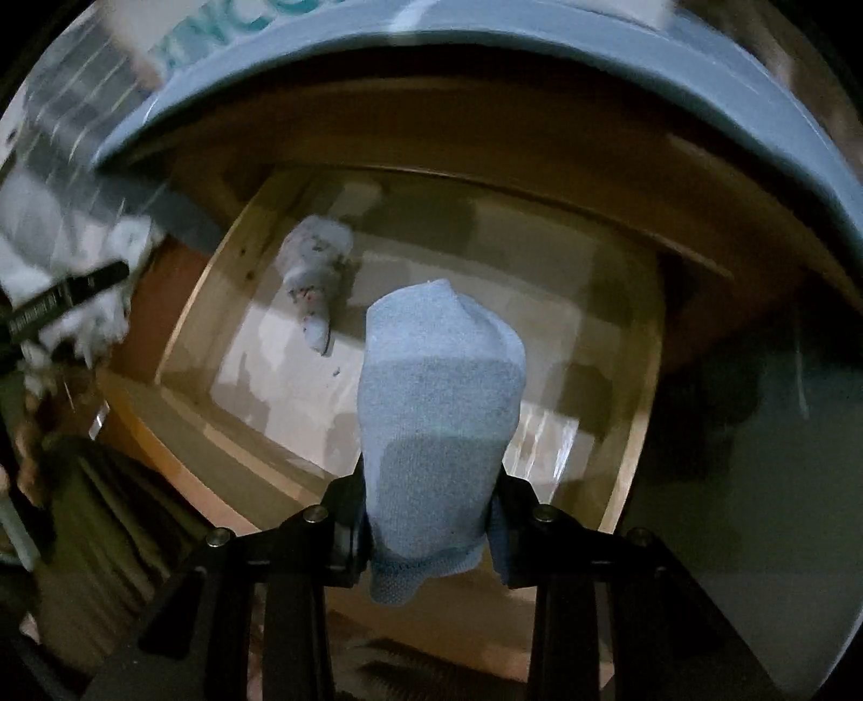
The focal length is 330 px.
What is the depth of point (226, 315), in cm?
27.8
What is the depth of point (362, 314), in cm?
27.9
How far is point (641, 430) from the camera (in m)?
0.158
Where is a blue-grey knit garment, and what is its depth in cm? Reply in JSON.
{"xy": [437, 410], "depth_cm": 8.5}
